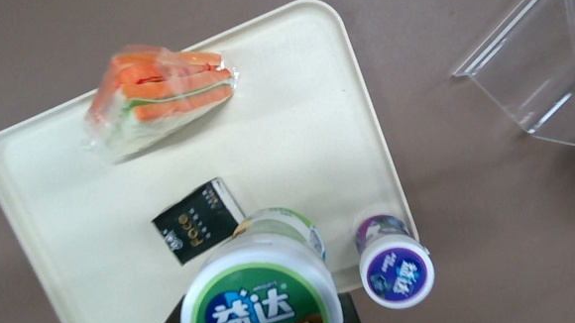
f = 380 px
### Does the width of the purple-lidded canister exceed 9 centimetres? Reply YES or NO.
NO

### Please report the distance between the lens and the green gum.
12.7 centimetres

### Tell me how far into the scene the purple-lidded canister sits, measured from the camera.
28.6 centimetres

